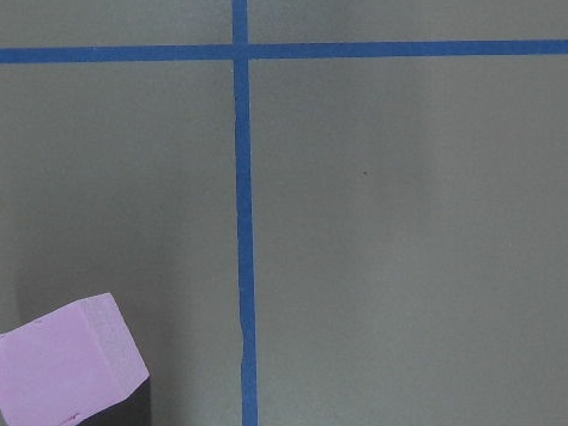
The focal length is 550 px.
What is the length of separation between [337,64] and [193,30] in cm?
9.8

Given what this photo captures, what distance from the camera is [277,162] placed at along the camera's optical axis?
1.213ft

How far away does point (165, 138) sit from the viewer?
0.369 m

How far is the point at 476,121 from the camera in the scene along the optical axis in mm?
375

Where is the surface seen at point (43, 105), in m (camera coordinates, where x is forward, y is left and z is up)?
(0.368, 0.157, 0.070)

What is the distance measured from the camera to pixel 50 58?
37.0 cm

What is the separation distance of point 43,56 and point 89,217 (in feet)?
0.360

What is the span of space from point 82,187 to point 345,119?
179 mm

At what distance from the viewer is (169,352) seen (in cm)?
36.0

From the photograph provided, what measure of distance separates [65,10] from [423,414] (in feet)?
1.174

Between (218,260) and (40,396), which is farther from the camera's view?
(218,260)

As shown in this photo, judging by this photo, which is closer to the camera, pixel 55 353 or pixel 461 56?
pixel 55 353

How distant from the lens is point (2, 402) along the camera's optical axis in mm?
293

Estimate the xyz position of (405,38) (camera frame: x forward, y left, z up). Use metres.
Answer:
(0.377, -0.083, 0.118)

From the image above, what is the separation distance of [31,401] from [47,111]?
0.183 meters

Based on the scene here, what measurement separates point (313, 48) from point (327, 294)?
0.166 meters

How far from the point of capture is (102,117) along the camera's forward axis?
0.369 m

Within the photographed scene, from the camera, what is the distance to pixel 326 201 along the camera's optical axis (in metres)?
0.369

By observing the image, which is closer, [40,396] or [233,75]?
[40,396]

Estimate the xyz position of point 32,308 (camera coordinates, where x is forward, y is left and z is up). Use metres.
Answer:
(0.360, 0.162, -0.062)

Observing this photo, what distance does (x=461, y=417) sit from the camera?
36.2 cm
